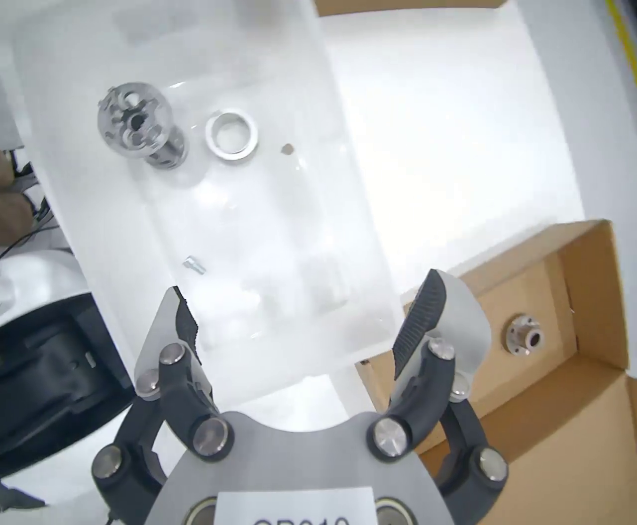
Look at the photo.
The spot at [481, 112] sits 0.275 metres from the camera.
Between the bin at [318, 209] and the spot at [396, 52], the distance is 0.201 metres.
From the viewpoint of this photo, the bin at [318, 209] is 0.255 metres away.
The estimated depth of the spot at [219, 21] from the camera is 0.197 metres.
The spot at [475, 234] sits 0.279 metres from the camera.
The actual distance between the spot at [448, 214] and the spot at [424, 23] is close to 0.225 metres.
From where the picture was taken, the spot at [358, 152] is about 0.258 metres away.
